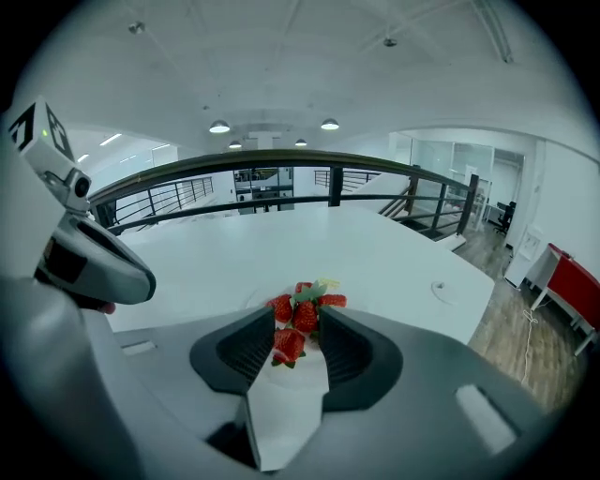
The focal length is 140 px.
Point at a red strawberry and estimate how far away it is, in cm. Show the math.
Location: (282, 306)
Endpoints: (278, 296), (278, 321)
Apparent span = 321 - 296 = 25 px
Actual span ~ 2.7 cm
Depth = focal length * actual span / apparent span = 140 * 2.7 / 25 = 15.1 cm
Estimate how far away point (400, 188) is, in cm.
273.3
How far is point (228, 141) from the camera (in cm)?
478.7
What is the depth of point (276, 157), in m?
0.567
